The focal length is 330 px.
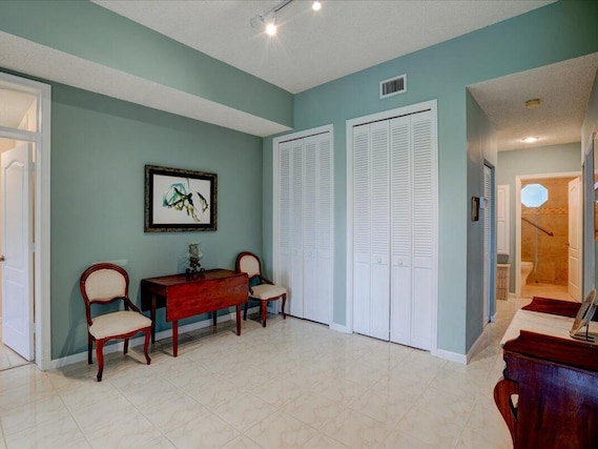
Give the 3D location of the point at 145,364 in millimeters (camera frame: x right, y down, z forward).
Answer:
(-1402, 1275, 2941)

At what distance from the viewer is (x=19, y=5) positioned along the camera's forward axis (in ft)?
6.95

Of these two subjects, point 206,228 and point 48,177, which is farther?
point 206,228

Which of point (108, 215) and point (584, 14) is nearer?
point (584, 14)

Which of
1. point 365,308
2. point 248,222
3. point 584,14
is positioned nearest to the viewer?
point 584,14

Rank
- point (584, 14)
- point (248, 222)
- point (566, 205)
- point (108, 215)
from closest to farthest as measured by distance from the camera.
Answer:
point (584, 14) < point (108, 215) < point (248, 222) < point (566, 205)

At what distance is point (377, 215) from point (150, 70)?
2.60m

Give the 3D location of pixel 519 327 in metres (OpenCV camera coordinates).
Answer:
(1.13, 0.53, 1.73)

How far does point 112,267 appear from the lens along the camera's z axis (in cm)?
312

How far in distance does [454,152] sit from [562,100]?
1.36m

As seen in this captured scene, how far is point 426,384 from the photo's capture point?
8.78 ft

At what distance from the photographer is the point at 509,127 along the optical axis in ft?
14.4

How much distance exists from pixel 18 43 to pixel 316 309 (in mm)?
3767

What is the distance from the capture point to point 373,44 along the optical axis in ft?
10.3

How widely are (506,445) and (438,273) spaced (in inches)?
58.7

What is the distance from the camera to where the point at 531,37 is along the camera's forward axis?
2.71 metres

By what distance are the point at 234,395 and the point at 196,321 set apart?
1627mm

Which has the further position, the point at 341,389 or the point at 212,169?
the point at 212,169

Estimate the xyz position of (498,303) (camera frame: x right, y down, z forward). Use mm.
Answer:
(3251, 1285, 5493)

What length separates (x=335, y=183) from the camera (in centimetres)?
394

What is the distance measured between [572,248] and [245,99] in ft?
19.3

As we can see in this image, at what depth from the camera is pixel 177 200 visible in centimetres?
372

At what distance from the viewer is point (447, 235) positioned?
3.16 meters
